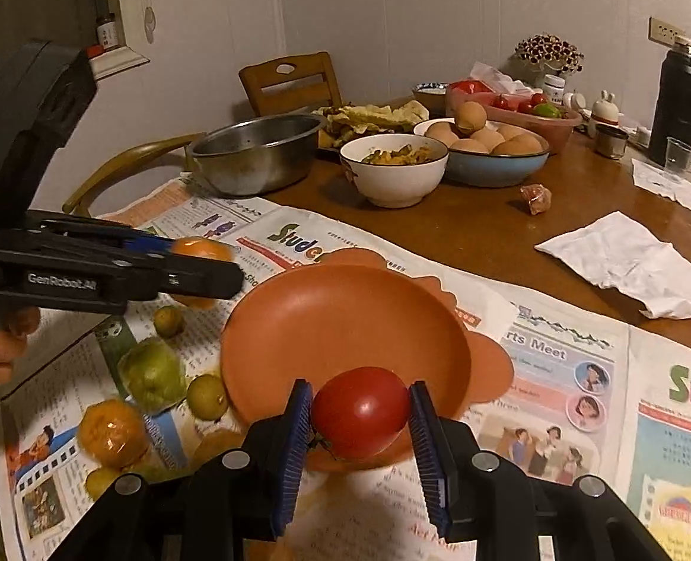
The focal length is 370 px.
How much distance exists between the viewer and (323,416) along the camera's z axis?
106mm

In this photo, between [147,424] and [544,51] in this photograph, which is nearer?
[147,424]

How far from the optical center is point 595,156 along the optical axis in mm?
520

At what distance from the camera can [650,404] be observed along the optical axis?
0.16 m

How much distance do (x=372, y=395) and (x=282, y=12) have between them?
158.0 cm

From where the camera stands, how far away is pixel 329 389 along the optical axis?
0.11 m

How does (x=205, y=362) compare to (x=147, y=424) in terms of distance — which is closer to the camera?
(x=147, y=424)

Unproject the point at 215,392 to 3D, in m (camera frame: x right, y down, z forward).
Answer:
(-0.072, 0.061, 0.185)

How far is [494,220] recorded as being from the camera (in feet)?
1.14

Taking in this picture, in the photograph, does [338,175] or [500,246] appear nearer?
[500,246]

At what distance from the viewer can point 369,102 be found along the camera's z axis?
1.26 m

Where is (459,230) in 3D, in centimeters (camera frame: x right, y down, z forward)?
(10.9, -4.8, 33.5)

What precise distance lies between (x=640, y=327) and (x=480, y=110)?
1.130 ft

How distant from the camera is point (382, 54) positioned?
111.0 cm

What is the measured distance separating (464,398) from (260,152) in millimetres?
337

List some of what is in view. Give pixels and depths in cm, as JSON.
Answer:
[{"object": "orange", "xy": [201, 249], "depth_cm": 17.3}, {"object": "red tomato", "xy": [361, 413], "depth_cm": 10.4}, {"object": "newspaper", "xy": [572, 386], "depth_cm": 18.5}]

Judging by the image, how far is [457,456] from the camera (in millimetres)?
75

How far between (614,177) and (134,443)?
0.67 m
